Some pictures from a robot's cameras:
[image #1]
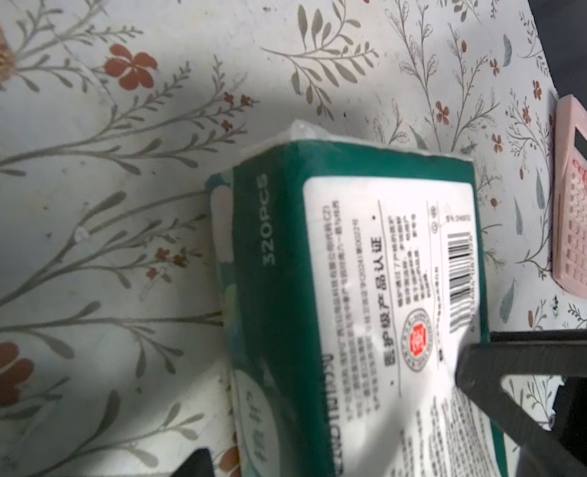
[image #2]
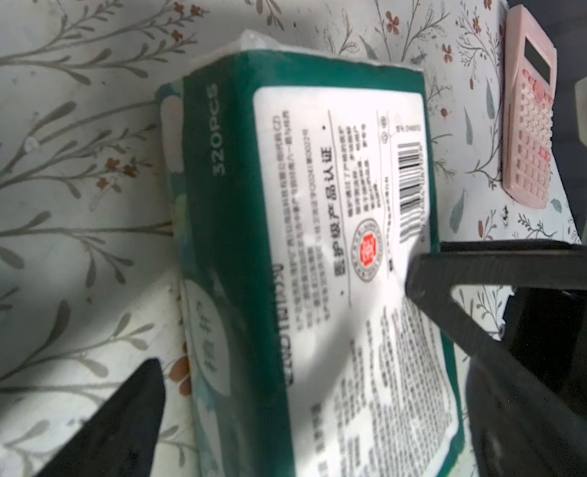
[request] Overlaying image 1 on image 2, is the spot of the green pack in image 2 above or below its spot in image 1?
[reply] Above.
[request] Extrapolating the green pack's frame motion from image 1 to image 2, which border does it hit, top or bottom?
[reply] Top.
